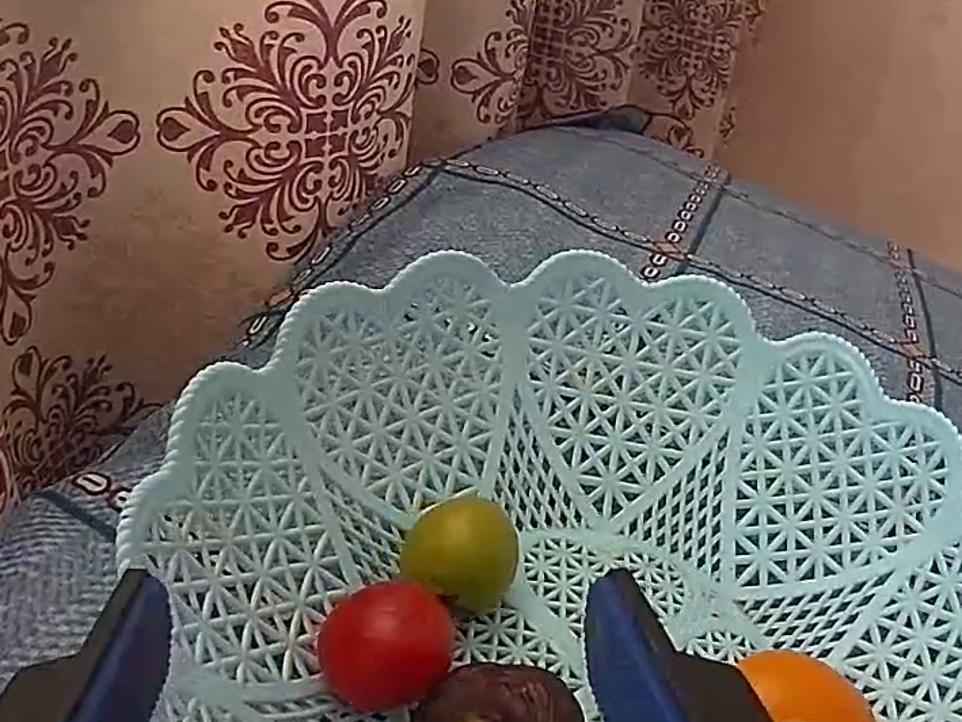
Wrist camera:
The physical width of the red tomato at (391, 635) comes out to 3 centimetres.
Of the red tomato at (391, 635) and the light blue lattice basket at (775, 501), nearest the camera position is the red tomato.
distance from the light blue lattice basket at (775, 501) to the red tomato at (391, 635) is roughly 13 centimetres
